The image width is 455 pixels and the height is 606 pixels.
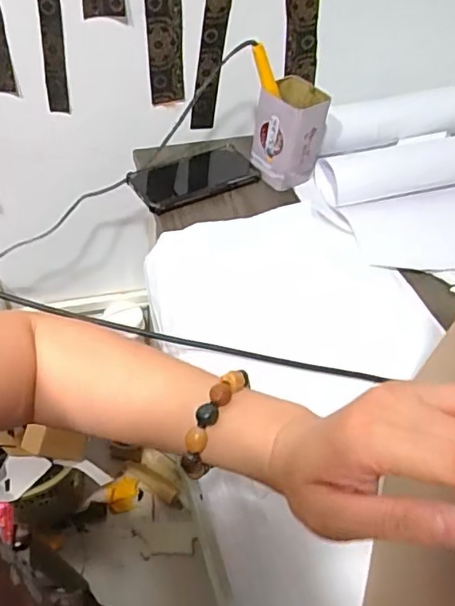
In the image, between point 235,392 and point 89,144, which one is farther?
point 89,144

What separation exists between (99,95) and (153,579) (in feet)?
3.00

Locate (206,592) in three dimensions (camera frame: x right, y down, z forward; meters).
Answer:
(-0.043, 0.589, 1.059)

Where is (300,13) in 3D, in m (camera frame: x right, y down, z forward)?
(0.090, -0.369, 0.749)

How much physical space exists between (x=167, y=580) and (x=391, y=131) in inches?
36.30

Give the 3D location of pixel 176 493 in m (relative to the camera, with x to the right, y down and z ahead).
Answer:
(-0.117, 0.430, 1.186)

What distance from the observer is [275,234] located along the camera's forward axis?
682 mm

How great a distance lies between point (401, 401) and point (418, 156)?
0.59 meters

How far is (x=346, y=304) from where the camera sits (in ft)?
2.21

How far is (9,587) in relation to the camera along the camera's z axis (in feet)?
0.82

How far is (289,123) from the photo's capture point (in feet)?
2.28

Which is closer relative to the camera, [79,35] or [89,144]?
[79,35]

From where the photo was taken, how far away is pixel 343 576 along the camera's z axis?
41.6 centimetres

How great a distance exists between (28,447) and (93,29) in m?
0.62

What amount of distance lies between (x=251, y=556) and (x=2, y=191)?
64.4 cm

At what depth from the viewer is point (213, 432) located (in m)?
0.32

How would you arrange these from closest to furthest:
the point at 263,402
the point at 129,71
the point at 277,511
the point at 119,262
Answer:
the point at 263,402 → the point at 277,511 → the point at 129,71 → the point at 119,262

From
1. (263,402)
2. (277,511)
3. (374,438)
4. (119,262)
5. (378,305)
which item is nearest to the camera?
(374,438)

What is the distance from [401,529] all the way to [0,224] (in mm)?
787

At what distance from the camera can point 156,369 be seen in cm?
36.0

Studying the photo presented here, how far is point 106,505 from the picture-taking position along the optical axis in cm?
116.1

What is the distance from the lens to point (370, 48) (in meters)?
0.81

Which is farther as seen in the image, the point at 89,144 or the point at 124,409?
the point at 89,144
